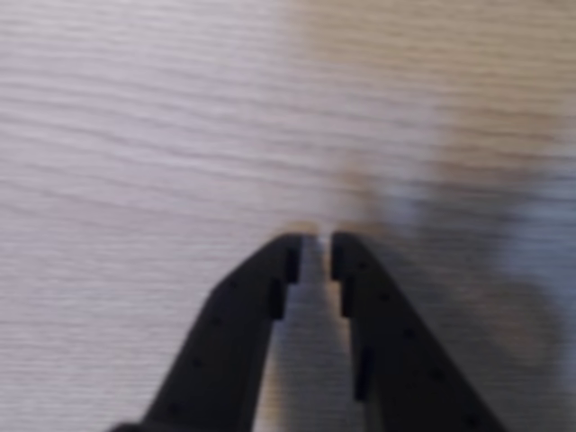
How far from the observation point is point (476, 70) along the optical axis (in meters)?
0.116

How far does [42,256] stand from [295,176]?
0.097 metres

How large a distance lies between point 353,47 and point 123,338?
0.425 feet

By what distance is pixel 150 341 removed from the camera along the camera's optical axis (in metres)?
0.140

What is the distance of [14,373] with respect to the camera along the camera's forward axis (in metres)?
0.144

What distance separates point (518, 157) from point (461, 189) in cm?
2.6

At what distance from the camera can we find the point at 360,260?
0.367 feet

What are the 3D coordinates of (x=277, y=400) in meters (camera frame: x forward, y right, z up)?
(0.149, -0.001, -0.078)

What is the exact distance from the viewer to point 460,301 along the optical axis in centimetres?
13.7

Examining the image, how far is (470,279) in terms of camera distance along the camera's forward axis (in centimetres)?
13.5

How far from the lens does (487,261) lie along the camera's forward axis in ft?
0.435

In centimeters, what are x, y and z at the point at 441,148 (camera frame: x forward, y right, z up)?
(12.3, 5.2, 1.8)

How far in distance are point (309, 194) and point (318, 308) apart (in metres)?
0.040

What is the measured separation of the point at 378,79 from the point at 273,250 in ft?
0.198

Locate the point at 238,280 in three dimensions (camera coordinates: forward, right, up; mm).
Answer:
(104, -11, -20)

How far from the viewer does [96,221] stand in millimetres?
128

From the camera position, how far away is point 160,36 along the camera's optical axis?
11.3cm

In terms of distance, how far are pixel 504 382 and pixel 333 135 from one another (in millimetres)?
135
